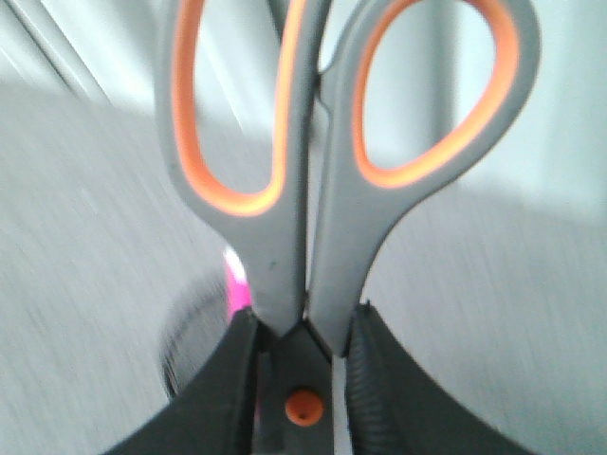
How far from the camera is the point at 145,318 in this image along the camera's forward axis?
39.4 cm

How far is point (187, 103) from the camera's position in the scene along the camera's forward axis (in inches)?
3.59

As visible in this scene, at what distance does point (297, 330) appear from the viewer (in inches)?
4.08

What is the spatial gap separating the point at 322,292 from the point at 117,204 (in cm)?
43.1

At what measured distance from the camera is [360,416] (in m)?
0.098

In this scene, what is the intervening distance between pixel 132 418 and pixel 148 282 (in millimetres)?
115

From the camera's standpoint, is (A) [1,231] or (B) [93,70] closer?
(A) [1,231]

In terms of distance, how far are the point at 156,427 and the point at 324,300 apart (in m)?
0.044

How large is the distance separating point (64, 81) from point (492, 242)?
55.4 cm

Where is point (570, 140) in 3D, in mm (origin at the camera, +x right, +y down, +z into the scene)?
(192, -56, 341)

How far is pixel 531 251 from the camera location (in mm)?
369

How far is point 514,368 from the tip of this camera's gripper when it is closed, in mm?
260

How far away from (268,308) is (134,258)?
14.43 inches

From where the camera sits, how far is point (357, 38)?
0.083 meters

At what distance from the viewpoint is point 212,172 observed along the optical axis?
0.487 meters

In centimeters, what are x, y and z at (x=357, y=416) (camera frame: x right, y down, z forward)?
(1.1, 4.3, 10.0)

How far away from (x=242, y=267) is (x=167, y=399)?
293mm

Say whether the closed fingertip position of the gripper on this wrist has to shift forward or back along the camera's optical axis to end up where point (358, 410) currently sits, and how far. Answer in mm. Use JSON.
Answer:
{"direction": "back", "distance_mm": 18}

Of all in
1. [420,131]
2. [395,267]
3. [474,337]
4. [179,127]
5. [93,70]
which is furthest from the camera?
[93,70]

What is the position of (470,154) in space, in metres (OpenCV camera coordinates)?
(0.032, -0.012, 0.092)

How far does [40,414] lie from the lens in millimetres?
357

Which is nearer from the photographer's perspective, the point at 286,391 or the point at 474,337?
the point at 286,391

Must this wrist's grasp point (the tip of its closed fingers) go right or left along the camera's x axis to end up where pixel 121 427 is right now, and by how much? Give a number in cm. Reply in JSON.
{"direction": "left", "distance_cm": 13.6}

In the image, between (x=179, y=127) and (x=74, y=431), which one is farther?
(x=74, y=431)

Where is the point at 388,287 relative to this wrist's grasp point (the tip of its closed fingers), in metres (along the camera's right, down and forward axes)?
(0.065, 0.025, 0.256)

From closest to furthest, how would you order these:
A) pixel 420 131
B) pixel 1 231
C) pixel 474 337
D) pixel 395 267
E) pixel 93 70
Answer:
pixel 474 337 → pixel 395 267 → pixel 420 131 → pixel 1 231 → pixel 93 70

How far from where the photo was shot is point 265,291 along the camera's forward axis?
0.101 m
